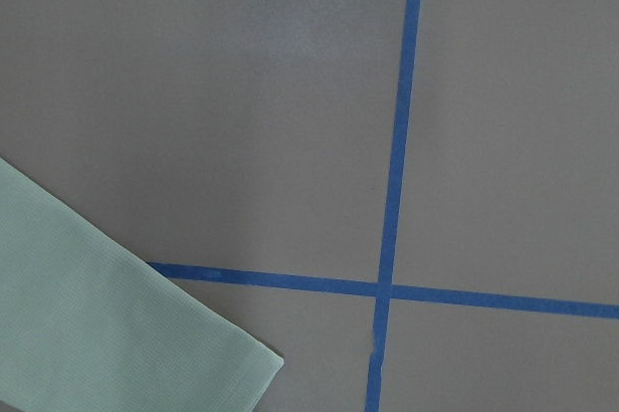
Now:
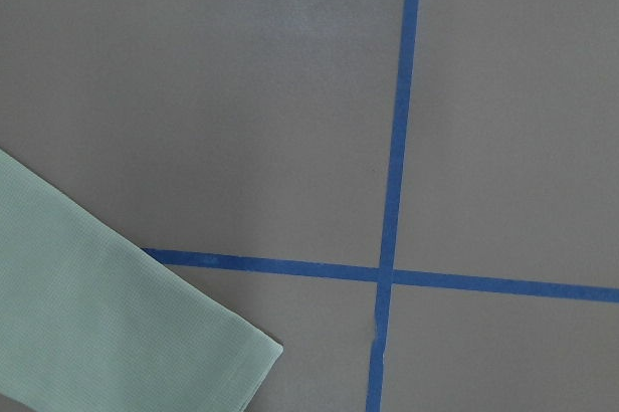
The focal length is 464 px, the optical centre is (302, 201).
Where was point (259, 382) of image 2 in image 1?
[260, 393]
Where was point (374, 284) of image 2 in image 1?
[372, 299]
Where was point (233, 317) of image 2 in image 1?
[235, 330]
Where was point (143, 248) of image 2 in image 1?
[148, 262]
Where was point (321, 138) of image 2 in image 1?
[322, 156]
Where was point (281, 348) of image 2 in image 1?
[282, 360]
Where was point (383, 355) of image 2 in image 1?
[381, 368]
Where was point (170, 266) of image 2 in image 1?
[175, 280]
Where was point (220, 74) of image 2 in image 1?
[225, 94]
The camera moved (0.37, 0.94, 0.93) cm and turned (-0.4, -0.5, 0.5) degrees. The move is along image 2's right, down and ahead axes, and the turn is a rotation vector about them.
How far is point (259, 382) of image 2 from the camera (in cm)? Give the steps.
In image 1: (260, 393)
Lens distortion: small
Corrected for the turn = (260, 393) rotated by (0.4, 0.5, -0.5) degrees = (266, 389)
Parallax in x = 266 - 259 = 7 px, too small to triangulate
Depth by eye ~ 31.9 cm
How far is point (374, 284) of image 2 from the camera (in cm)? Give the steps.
In image 1: (372, 299)
Lens distortion: small
Corrected for the turn = (372, 299) rotated by (0.4, 0.5, -0.5) degrees = (377, 295)
Parallax in y = 295 - 284 = 11 px
Pixels from centre = 295 - 201 = 94 px
Depth = (focal length * move down - pixels from centre * move ahead) / parallax = (464 * 0.94 - 94 * 0.93) / 11 = (436.16 - 87.42) / 11 = 348.74 / 11 = 31.7 cm
